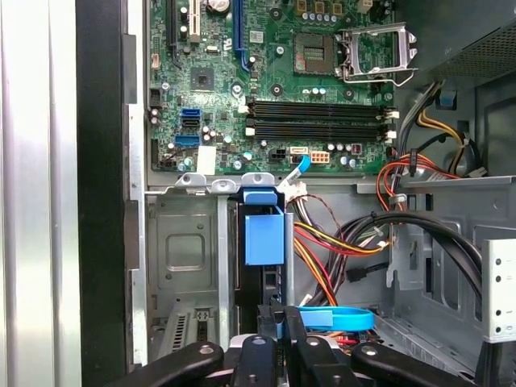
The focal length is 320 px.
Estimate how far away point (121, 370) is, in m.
0.141
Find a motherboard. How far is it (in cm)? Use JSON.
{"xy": [250, 94], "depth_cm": 30.8}
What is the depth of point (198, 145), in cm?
29.5
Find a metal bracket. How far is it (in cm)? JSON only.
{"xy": [351, 70], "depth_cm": 31.8}
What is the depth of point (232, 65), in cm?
30.5
